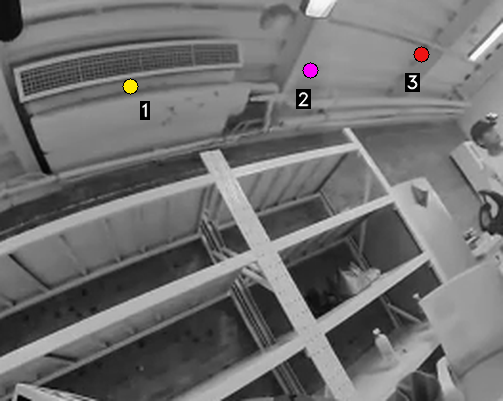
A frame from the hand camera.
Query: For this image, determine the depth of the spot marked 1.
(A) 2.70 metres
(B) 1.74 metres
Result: B
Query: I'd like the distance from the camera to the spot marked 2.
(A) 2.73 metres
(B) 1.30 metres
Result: A
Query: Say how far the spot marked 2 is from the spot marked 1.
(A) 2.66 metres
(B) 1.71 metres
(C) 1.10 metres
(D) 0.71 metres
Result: B
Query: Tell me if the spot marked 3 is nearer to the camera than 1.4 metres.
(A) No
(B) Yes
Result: A
